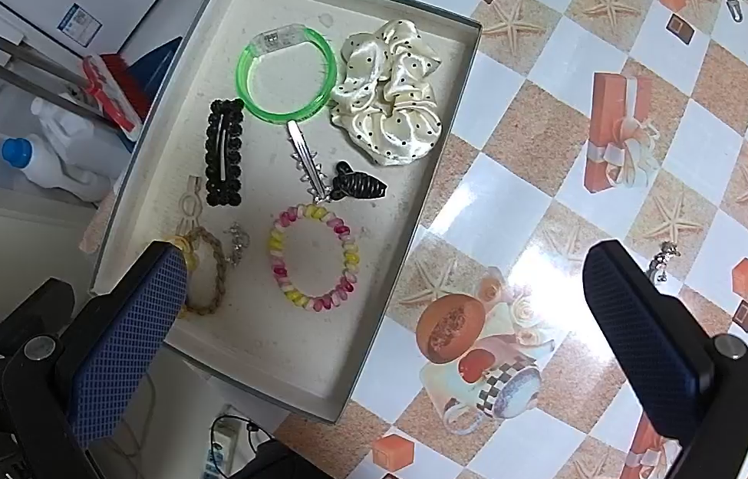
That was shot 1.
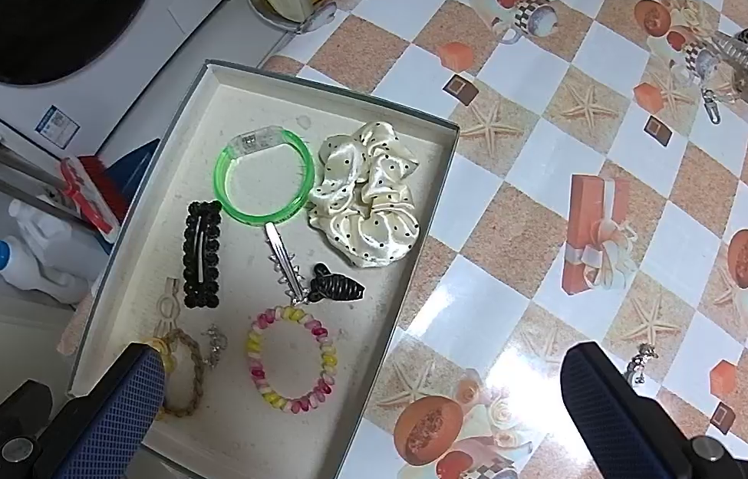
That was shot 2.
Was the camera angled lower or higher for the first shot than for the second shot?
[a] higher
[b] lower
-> b
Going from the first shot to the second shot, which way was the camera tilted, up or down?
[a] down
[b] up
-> b
